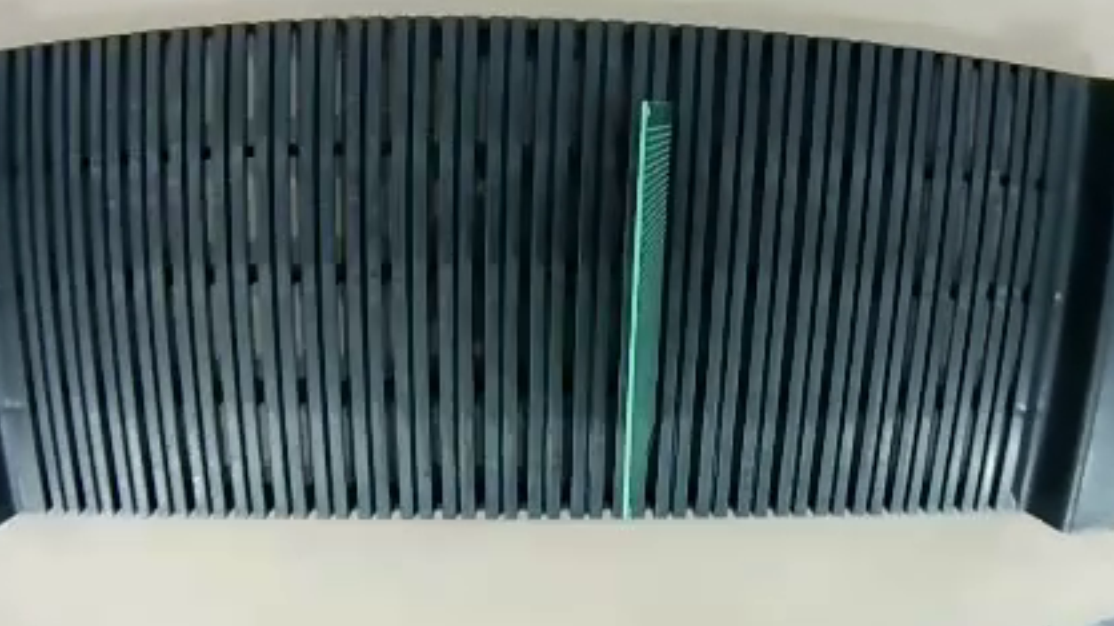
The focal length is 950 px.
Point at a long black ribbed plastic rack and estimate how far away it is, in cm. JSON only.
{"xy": [265, 270], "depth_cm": 30.9}
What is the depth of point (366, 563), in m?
0.373
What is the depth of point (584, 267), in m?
0.328
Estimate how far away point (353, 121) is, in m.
0.298
